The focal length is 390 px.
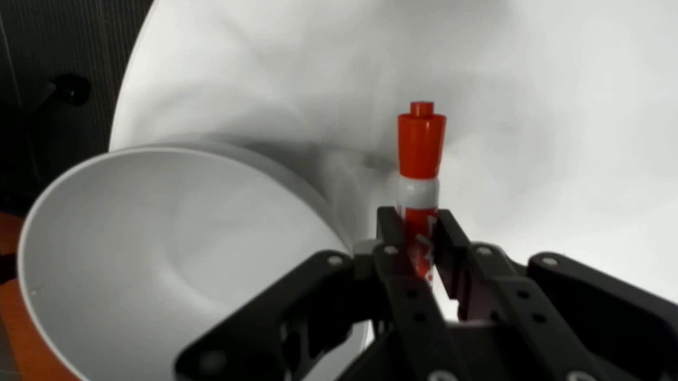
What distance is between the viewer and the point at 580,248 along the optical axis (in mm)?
238

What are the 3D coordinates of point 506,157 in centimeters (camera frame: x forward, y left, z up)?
(22.0, -9.4, 1.9)

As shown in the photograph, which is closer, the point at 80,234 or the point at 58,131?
the point at 80,234

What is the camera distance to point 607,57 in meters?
0.193

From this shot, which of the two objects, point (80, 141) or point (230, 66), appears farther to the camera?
point (80, 141)

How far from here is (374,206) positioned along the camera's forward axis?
237 millimetres

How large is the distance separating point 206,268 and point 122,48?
2.866 feet

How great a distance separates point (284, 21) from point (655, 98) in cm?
19.2

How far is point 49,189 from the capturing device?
165 millimetres

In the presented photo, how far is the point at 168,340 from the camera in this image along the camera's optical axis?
24.0 cm

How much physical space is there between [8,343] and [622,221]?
173.3 centimetres

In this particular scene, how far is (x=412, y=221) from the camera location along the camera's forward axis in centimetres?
16.2

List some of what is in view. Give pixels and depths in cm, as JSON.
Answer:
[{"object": "red marker", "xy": [421, 147], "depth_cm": 15.2}, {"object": "grey bowl", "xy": [131, 237], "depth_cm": 22.8}]

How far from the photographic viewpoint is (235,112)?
0.711 ft

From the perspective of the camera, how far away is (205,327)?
0.825ft

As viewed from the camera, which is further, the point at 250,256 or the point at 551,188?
the point at 250,256

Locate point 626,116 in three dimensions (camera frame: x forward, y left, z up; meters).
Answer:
(0.204, -0.151, 0.039)

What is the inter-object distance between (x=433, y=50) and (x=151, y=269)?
8.17 inches
